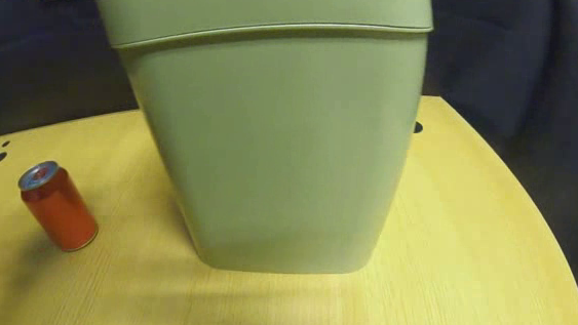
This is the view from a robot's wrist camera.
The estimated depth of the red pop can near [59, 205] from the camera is 0.289 m.
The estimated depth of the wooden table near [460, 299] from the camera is 0.272 m.
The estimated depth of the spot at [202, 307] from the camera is 0.270 m.
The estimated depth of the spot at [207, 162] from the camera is 0.222 m.
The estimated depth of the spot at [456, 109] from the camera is 0.623 m.
